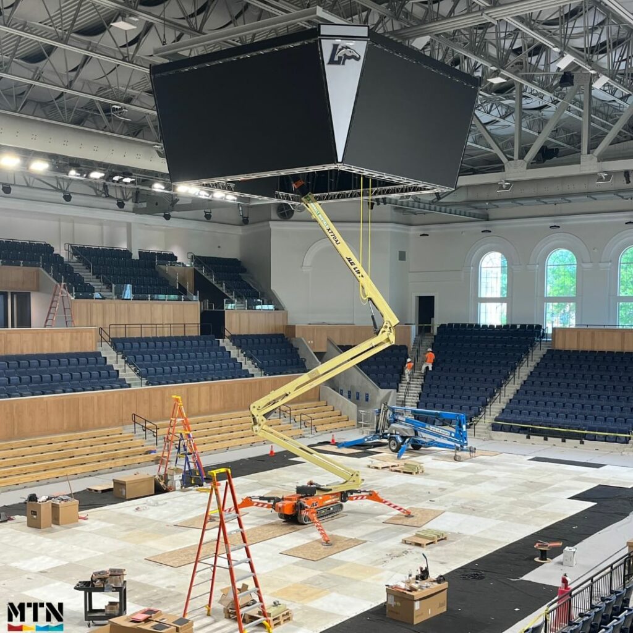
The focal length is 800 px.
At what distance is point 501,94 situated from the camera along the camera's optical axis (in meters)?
29.0

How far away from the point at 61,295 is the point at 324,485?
1752 cm

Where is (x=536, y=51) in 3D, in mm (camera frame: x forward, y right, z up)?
(26016, 7187, 8663)

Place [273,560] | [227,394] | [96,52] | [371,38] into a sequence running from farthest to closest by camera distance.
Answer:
[227,394]
[96,52]
[273,560]
[371,38]

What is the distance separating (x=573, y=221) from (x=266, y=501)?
26941 mm

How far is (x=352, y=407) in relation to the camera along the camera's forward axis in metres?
38.0

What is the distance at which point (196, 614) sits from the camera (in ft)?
47.0

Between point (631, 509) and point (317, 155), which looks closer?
point (317, 155)

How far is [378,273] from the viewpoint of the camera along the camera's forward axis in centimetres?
4500

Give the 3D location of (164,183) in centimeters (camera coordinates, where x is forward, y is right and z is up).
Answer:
(3631, -696, 608)

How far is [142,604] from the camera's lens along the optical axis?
14734 millimetres

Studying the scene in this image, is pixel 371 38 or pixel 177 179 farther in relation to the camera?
pixel 177 179

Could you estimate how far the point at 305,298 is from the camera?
44000mm

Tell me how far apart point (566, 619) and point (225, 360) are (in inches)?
1021

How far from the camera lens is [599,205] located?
4053 cm

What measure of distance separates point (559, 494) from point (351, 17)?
15.2 m

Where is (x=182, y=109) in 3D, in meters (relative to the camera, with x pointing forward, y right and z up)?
(17.36, -2.92, 4.53)

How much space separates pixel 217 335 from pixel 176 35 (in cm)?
1991

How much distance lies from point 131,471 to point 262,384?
10.3 metres

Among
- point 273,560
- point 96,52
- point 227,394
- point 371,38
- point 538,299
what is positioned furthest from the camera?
point 538,299

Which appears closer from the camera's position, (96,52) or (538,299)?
(96,52)

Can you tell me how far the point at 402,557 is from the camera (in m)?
17.9

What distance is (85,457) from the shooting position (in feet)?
87.5
